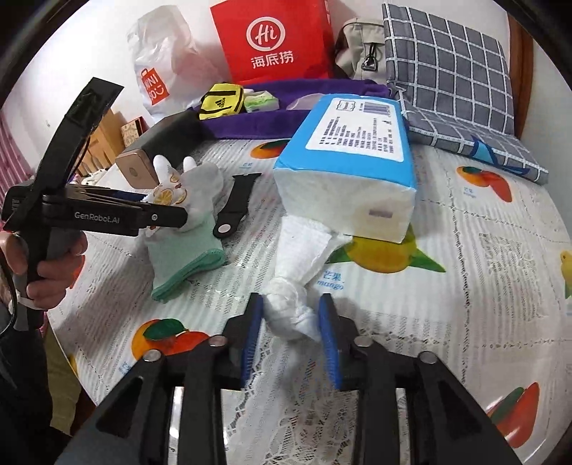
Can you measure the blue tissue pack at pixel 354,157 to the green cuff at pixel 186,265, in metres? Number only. 0.14
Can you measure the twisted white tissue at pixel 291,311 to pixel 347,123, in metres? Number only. 0.14
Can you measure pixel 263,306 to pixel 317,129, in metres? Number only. 0.13
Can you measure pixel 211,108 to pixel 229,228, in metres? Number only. 0.29
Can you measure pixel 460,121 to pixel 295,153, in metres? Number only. 0.34
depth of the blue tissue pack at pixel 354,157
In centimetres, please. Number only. 12
